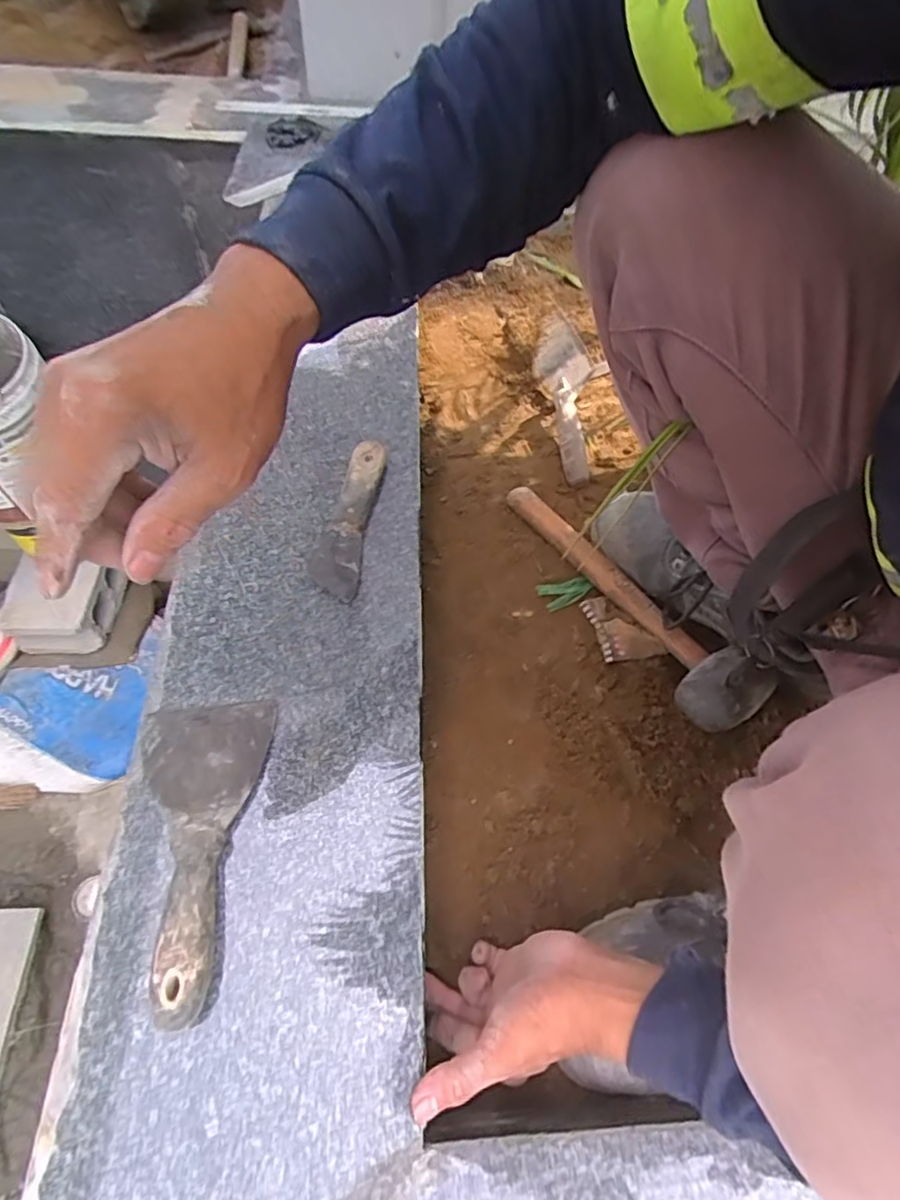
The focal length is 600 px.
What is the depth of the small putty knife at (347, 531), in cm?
54.9
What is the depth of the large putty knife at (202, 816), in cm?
39.7
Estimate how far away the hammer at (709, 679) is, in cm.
61.0
